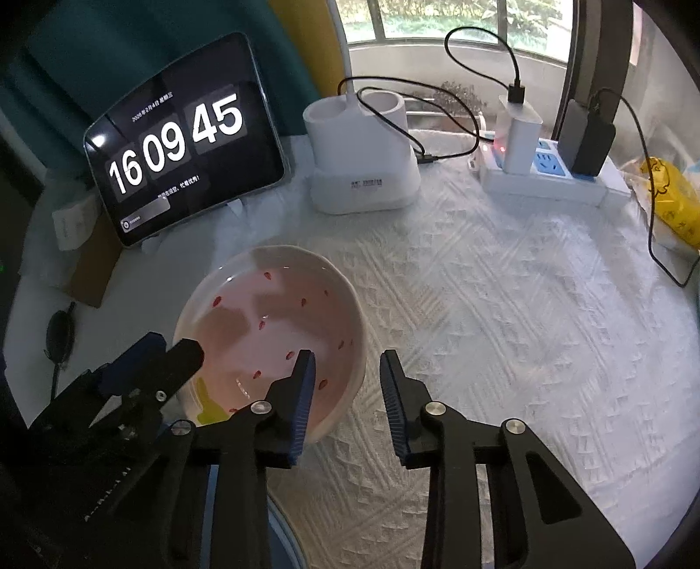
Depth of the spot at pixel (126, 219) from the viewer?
9.7 inches.
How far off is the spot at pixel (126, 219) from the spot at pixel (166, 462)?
12.9 inches.
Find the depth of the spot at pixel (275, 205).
10.0 inches.
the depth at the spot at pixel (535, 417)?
5.1 inches.
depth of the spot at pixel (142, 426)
2.8 inches.
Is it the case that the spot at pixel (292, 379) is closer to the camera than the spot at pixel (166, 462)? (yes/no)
No.
